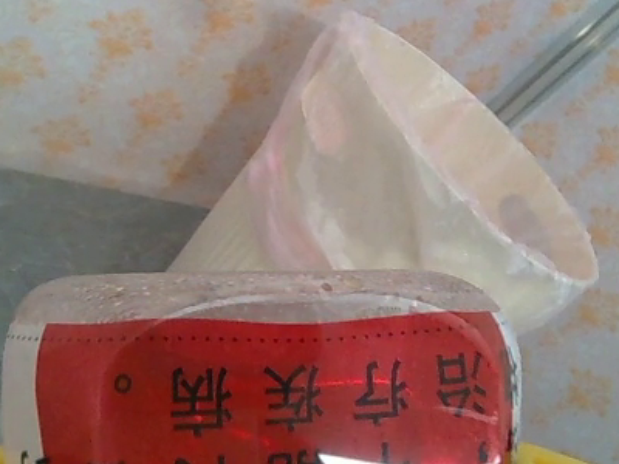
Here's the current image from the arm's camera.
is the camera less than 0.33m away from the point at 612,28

no

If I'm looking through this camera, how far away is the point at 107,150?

60.7cm.

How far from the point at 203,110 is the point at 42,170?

Looks like 17.0cm.

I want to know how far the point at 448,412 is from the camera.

6.5cm or so.

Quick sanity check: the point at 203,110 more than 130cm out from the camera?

no

